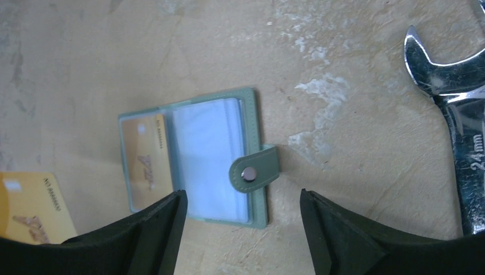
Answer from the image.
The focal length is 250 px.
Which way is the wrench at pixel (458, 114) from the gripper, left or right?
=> right
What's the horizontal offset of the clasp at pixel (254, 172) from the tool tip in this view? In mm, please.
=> right: 7
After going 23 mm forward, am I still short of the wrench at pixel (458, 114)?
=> No
